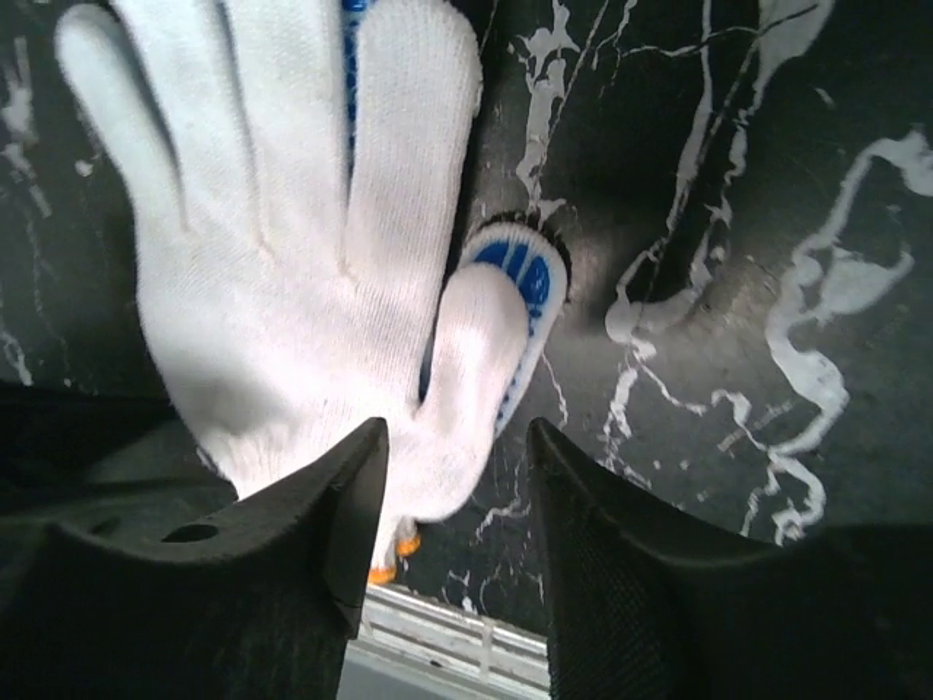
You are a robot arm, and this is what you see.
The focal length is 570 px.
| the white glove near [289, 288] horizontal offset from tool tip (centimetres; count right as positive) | -5.1 |
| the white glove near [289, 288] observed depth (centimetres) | 17.2 |
